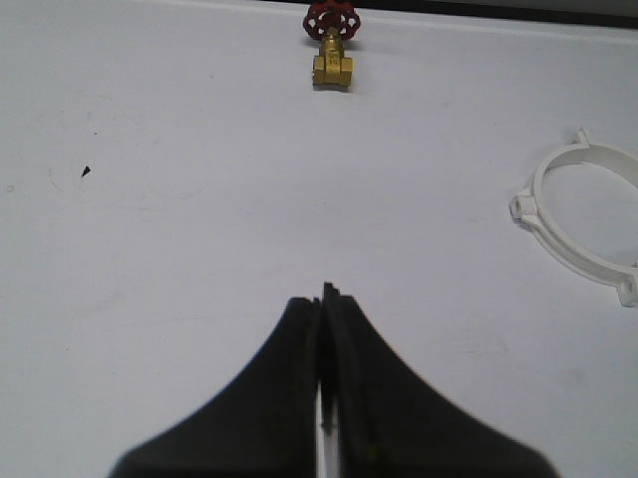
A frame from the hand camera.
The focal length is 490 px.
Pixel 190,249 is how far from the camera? 0.343 metres
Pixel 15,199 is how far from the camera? 0.352 metres
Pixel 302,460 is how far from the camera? 0.060 metres
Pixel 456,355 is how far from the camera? 0.319 metres
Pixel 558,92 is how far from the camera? 0.468 metres
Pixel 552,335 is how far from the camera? 0.333 metres
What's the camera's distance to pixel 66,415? 0.279 metres
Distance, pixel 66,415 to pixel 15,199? 0.163 metres
